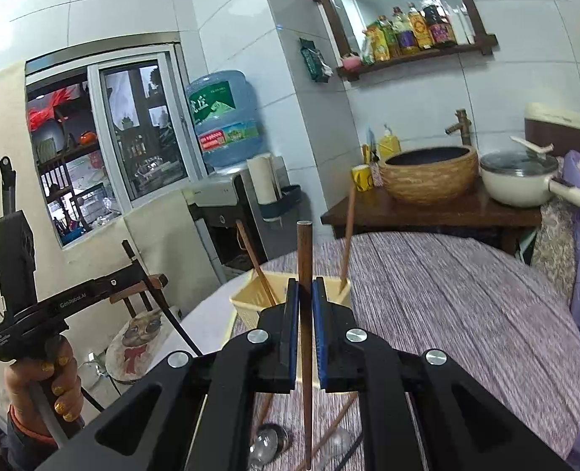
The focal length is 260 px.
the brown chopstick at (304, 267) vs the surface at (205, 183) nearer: brown chopstick at (304, 267)
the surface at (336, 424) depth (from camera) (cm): 25.4
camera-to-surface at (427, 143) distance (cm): 98.9
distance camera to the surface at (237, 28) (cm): 85.4
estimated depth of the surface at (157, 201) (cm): 99.4
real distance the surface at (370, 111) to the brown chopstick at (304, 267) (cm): 120.2
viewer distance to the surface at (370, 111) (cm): 109.2
